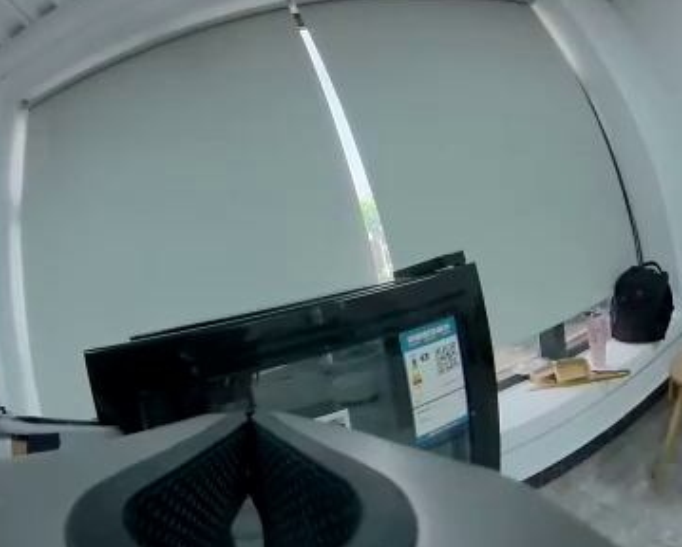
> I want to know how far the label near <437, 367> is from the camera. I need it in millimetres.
It's about 290 mm away.
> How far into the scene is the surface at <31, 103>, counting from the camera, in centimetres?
93.3 cm from the camera.
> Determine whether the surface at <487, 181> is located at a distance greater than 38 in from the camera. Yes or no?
yes
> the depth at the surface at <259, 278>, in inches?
About 42.8 in.
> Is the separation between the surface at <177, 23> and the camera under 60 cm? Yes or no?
no
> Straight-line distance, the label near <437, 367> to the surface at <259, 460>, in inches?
Close to 9.3 in.
